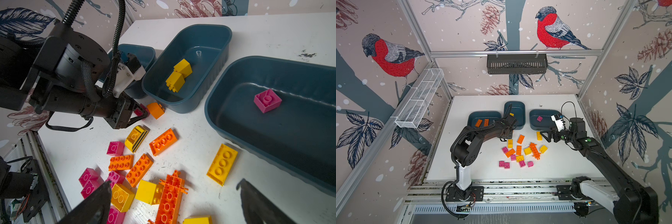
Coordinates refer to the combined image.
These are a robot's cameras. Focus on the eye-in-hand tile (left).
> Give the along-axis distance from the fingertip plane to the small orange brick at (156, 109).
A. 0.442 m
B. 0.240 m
B
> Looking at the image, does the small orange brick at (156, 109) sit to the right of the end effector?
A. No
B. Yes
A
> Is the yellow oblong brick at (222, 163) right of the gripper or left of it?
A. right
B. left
A
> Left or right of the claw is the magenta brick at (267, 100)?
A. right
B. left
A
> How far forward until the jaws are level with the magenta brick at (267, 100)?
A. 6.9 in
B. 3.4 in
A
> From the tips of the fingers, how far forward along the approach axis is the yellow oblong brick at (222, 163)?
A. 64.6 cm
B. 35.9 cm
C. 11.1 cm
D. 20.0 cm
C
